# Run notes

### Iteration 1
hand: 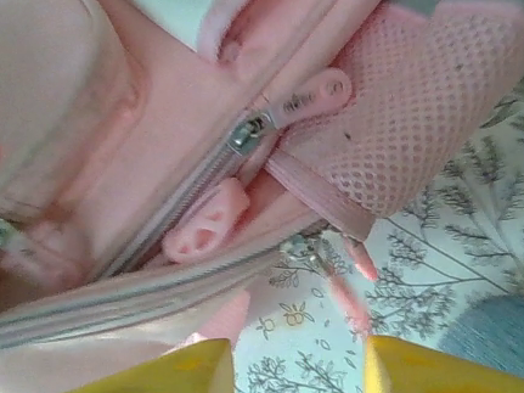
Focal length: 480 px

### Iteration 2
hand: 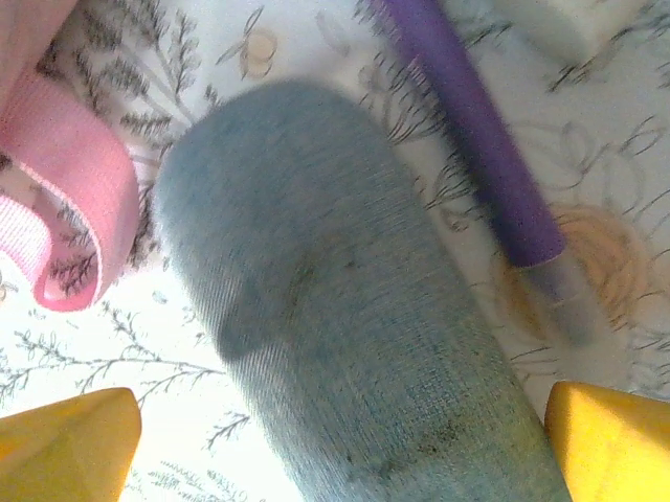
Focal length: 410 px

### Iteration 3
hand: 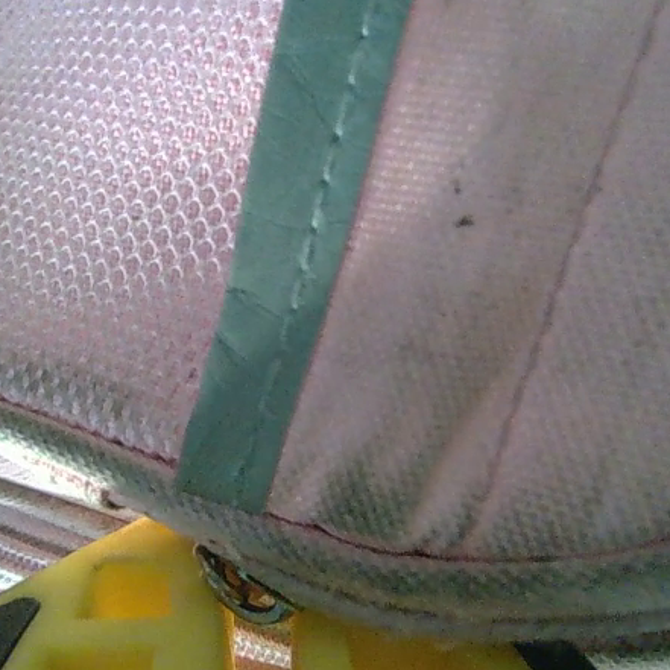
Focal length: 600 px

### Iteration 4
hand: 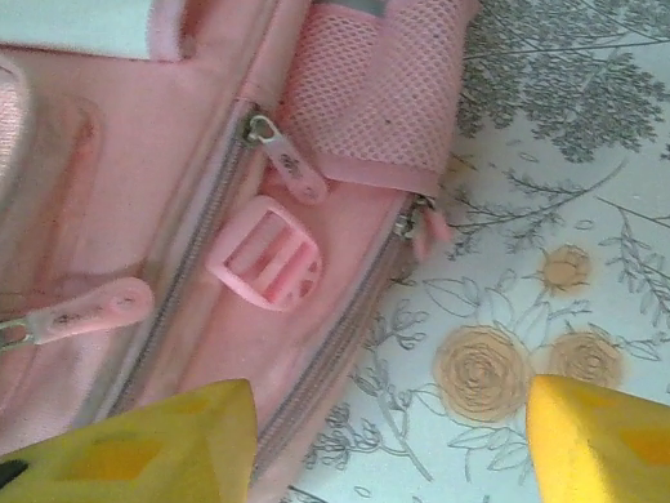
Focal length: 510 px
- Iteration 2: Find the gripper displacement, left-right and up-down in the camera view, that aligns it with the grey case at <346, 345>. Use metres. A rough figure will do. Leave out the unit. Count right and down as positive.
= 0.00, -0.02
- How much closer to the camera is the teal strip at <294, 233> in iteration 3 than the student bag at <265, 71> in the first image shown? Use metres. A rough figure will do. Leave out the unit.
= 0.11
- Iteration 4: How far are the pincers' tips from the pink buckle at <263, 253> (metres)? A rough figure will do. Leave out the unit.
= 0.10
